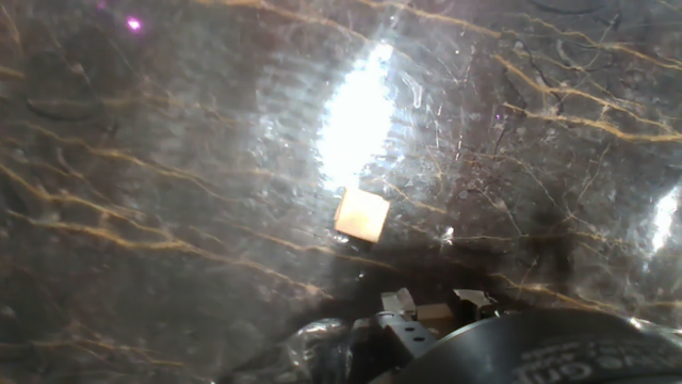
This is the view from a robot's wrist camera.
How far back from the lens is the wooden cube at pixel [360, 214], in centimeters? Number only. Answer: 27.2
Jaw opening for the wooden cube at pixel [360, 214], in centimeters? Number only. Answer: 2.7
